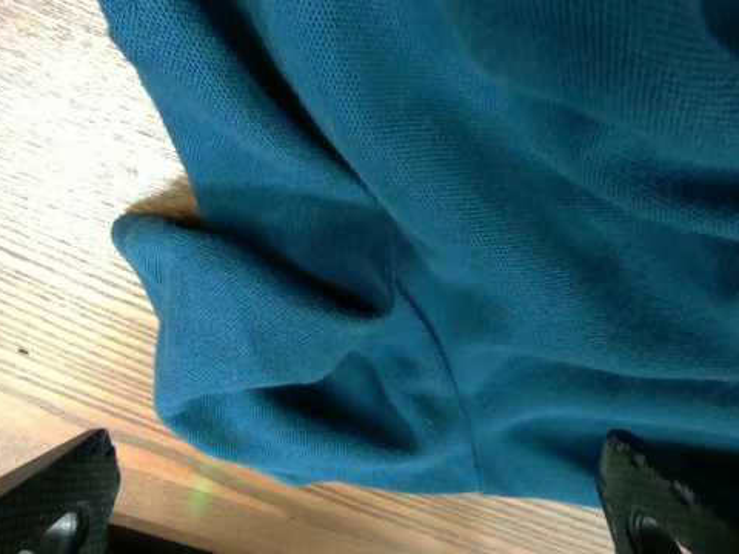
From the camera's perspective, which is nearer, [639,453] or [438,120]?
[639,453]

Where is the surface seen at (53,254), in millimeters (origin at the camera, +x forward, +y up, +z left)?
(180, 8, 116)

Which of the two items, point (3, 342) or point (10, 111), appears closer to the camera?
point (10, 111)

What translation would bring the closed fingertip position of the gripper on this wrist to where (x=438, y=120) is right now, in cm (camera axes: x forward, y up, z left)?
(2.7, 7.2, -1.9)

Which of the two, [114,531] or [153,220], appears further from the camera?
[114,531]

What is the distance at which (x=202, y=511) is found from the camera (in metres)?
0.30

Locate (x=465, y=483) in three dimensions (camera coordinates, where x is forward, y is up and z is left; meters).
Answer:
(0.229, -0.095, -0.044)

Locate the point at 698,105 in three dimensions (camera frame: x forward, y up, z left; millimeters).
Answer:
(105, 36, -69)

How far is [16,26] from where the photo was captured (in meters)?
0.13

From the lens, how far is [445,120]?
12.3 cm

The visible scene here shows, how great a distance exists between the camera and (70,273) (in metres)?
0.18

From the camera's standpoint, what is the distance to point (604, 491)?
95 millimetres

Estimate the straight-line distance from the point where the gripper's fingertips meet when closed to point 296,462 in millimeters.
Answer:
116

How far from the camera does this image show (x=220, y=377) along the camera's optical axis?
164mm

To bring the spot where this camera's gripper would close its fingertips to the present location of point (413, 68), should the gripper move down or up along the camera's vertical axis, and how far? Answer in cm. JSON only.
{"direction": "up", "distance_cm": 8.3}

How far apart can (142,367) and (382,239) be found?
13.0 cm

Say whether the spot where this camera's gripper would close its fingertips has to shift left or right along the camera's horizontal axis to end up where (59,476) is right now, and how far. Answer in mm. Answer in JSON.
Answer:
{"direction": "left", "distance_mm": 46}

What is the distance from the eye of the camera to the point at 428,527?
0.28 metres

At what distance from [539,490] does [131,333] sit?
0.19m

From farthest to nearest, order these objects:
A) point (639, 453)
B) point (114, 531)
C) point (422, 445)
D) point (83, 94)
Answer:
point (114, 531)
point (422, 445)
point (83, 94)
point (639, 453)

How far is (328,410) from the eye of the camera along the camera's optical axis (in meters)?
0.20

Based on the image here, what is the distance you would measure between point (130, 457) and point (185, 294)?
6.32 inches

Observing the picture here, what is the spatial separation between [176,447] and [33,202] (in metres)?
0.14

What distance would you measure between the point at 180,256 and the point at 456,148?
8.7 centimetres

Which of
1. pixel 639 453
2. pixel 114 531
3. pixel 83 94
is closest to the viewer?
pixel 639 453

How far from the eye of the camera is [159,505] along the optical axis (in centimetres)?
29.8

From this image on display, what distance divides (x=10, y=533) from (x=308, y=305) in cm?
9.5
